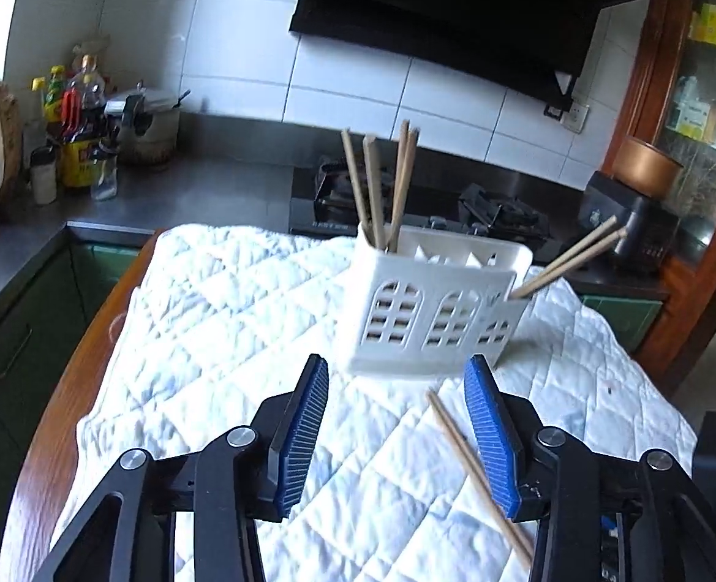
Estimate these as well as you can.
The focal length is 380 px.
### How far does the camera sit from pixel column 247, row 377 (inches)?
13.7

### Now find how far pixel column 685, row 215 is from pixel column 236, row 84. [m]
1.474

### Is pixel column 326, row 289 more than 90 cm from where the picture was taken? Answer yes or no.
No

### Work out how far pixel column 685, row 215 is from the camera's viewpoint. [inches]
34.8

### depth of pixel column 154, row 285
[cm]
42.3

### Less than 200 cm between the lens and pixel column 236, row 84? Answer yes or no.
Yes

